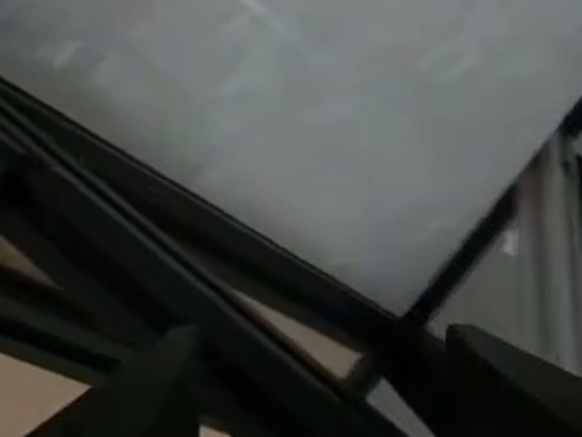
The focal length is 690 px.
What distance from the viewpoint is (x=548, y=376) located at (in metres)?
0.08

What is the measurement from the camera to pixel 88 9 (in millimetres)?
203

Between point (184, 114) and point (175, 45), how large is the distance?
2.3 cm

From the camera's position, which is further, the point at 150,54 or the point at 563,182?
the point at 563,182

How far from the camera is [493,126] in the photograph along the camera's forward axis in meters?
0.29

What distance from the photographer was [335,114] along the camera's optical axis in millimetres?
254

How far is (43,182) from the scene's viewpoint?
149 mm

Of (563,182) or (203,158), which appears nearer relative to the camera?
(203,158)

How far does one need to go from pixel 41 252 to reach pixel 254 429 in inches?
2.42

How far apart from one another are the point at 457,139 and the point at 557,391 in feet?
0.69

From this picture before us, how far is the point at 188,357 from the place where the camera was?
88mm

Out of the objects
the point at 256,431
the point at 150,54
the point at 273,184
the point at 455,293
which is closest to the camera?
the point at 256,431

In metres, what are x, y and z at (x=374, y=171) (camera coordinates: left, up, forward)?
(-0.032, 0.018, 0.272)

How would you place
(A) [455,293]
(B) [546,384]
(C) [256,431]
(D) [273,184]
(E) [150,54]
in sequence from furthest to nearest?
1. (A) [455,293]
2. (D) [273,184]
3. (E) [150,54]
4. (C) [256,431]
5. (B) [546,384]

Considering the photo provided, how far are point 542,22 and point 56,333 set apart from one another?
0.21 metres

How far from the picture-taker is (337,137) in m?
0.26

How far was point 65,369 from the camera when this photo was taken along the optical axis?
234 mm

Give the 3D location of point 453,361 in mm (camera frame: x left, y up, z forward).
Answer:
(-22, -20, 96)

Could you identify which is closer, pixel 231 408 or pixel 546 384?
pixel 546 384

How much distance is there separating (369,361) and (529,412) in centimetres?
22.6

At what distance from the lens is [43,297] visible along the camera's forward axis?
8.91 inches

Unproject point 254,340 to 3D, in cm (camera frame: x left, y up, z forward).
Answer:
(0.8, -2.6, 14.5)

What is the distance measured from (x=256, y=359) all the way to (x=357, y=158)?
137mm
